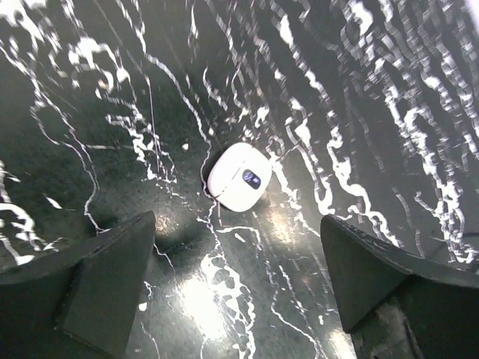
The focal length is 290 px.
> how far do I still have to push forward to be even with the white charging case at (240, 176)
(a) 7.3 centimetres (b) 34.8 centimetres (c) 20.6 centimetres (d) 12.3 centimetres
a
